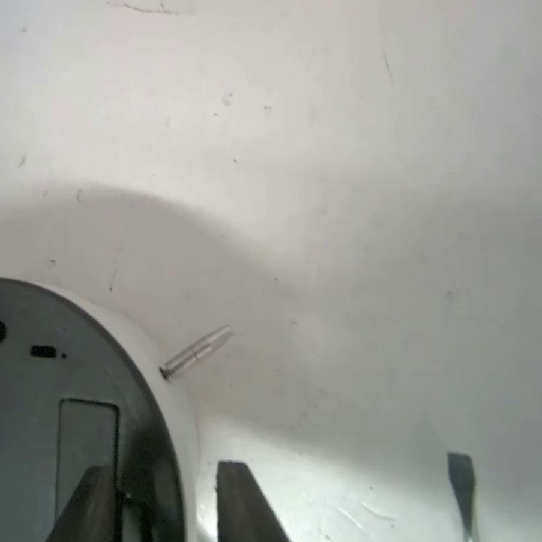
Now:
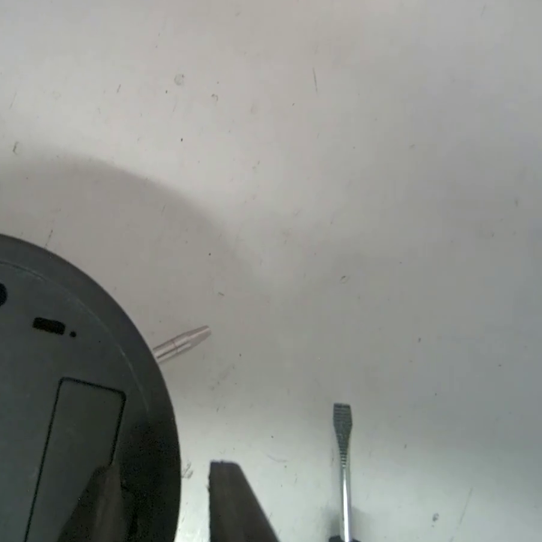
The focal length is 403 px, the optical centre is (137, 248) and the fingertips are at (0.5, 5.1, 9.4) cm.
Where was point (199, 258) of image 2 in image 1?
[262, 284]
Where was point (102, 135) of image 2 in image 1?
[155, 170]
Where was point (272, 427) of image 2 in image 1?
[371, 476]
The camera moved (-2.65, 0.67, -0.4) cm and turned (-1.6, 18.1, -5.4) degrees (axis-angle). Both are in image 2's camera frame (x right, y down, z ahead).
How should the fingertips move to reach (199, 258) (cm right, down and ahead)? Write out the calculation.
Match in image 1: (262, 284)
Lens distortion: small
With the camera's turn undone = (262, 284) rotated by (1.6, -18.1, 5.4) degrees = (128, 276)
Shift in x = 128 - 199 = -71 px
Pixels from centre = 128 - 137 = -9 px
Depth = (focal length * move right - pixels from centre * move ahead) / shift = (403 * (-2.65) - (-9) * (-0.4)) / (-71) = (-1067.95 - 3.6) / (-71) = -1071.55 / (-71) = 15.1 cm
Right of the camera = (x - centre x) * depth / focal length = (199 - 137) * 15.1 / 403 = 2.3 cm
Down from the camera = (y - centre y) * depth / focal length = (258 - 248) * 15.1 / 403 = 0.4 cm
Offset = (right, down, depth) - fingertips = (2.3, 0.4, 15.1) - (0.5, 5.1, 9.4) = (1.8, -4.7, 5.7) cm
If I closed now, would that point be between the fingertips? no
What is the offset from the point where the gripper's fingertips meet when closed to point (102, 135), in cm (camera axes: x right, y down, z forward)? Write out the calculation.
Match in image 1: (155, 170)
Lens distortion: small
With the camera's turn undone = (155, 170) rotated by (1.6, -18.1, 5.4) degrees = (33, 151)
Shift in x = 33 - 102 = -69 px
Pixels from centre = 33 - 137 = -104 px
Depth = (focal length * move right - pixels from centre * move ahead) / shift = (403 * (-2.65) - (-104) * (-0.4)) / (-69) = (-1067.95 - 41.6) / (-69) = -1109.55 / (-69) = 16.1 cm
Right of the camera ~ -1.4 cm
Down from the camera ~ -4.2 cm
Offset = (right, down, depth) - fingertips = (-1.4, -4.2, 16.1) - (0.5, 5.1, 9.4) = (-1.9, -9.3, 6.7) cm
If I closed now, would that point be between the fingertips? no
